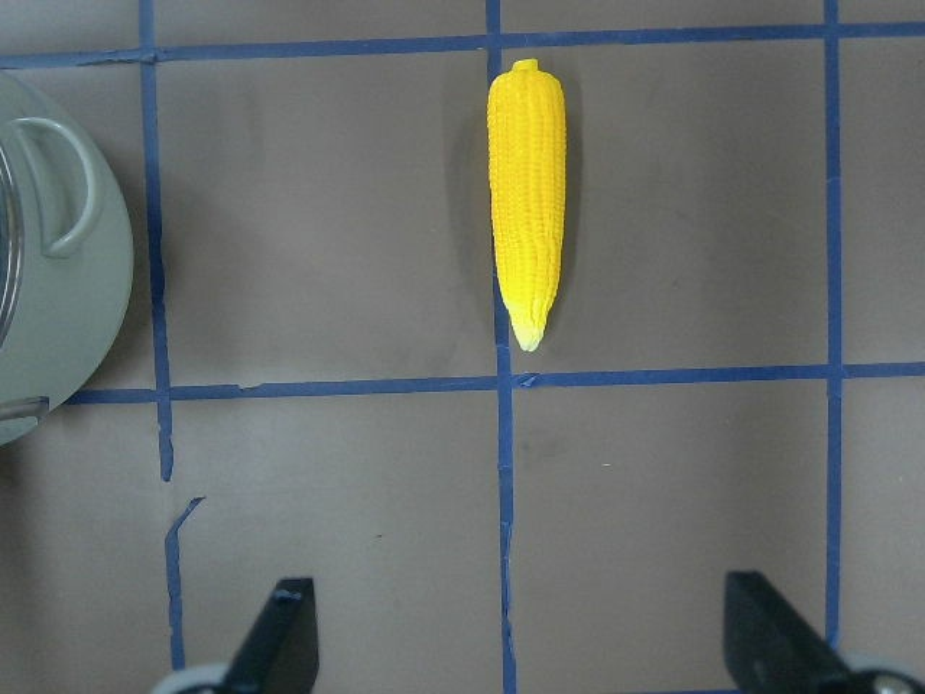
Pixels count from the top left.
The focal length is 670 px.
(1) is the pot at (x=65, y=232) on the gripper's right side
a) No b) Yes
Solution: a
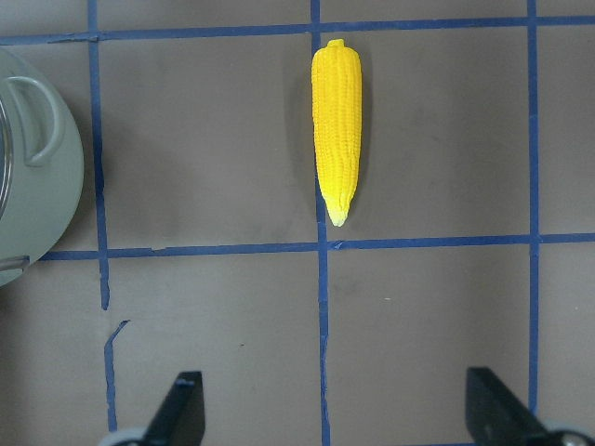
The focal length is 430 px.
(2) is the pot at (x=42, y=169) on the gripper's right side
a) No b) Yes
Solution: a
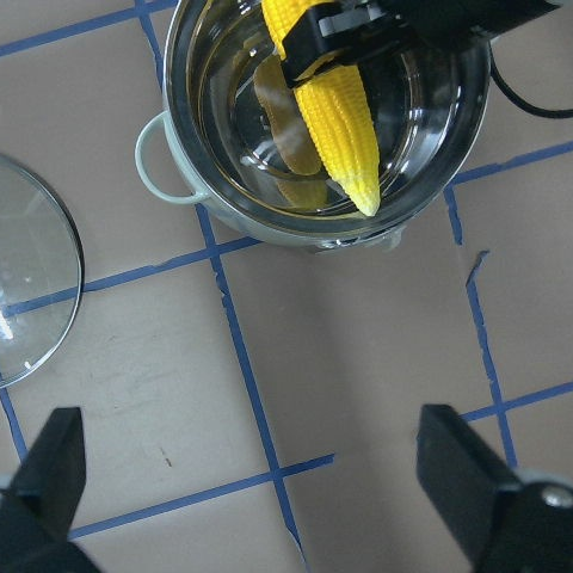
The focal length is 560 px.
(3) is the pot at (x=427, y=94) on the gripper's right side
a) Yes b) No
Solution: a
